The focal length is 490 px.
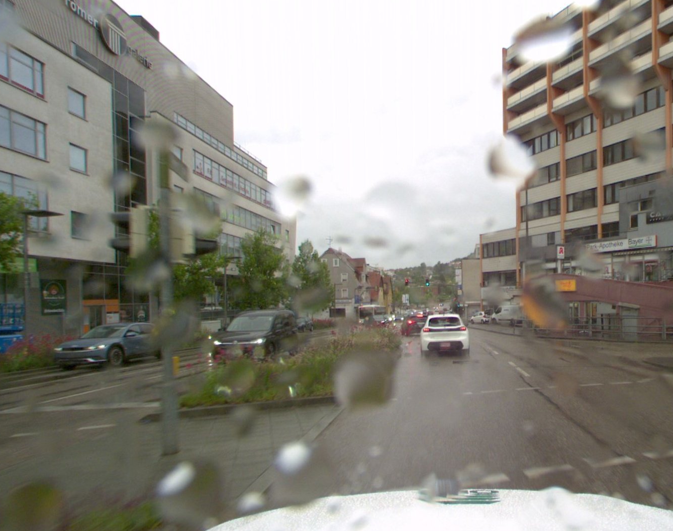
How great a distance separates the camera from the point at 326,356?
1163 centimetres

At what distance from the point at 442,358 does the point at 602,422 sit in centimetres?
968

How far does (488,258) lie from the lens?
60.6m

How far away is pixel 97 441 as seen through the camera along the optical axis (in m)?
7.14

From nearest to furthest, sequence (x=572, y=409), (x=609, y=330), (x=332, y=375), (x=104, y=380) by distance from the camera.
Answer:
(x=572, y=409), (x=332, y=375), (x=104, y=380), (x=609, y=330)

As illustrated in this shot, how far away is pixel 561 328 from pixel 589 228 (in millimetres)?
22053

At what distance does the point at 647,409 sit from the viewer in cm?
636

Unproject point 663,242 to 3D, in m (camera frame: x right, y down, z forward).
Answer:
(23.46, -1.85, 30.97)

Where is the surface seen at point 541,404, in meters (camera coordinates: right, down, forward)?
(3.26, 2.18, 7.11)

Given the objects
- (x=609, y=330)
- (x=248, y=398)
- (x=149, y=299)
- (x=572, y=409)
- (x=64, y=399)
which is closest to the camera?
(x=572, y=409)

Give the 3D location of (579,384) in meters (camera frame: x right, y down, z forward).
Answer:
(4.95, 2.39, 8.97)

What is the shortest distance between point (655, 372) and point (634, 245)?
27.7 metres

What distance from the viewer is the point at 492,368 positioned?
40.0ft

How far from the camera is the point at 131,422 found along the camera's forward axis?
8424mm

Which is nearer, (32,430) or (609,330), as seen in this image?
(32,430)

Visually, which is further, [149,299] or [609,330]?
[149,299]

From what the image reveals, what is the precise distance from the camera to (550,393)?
808 centimetres

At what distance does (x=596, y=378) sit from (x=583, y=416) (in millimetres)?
4087

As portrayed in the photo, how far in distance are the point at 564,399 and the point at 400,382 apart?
409 centimetres

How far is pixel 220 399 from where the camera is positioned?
8.46 meters

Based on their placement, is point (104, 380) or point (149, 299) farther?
point (149, 299)

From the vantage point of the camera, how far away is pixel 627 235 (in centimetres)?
3403

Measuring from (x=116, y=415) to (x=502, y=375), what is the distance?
7521 mm
